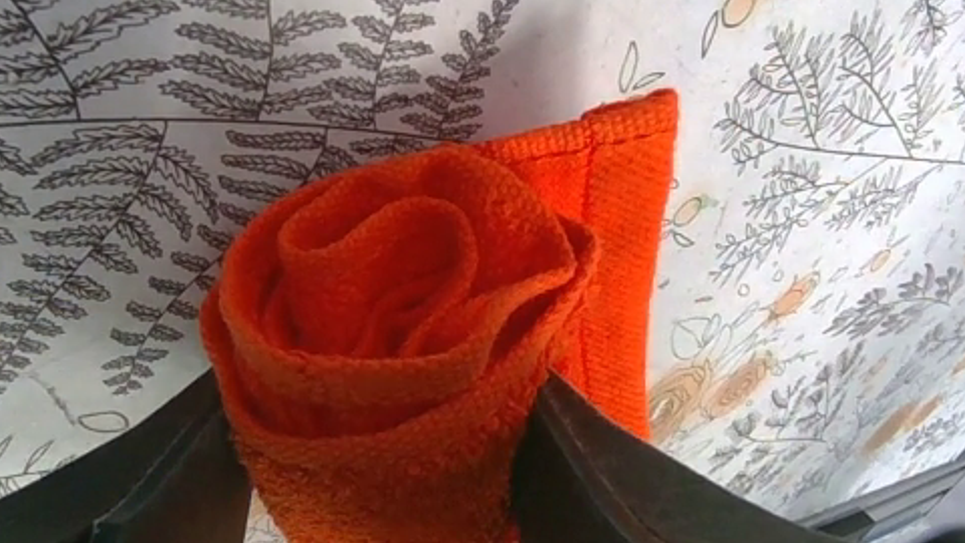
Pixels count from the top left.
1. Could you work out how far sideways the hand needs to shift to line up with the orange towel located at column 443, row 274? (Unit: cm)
0.9 cm right
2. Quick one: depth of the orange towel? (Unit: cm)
11.9 cm
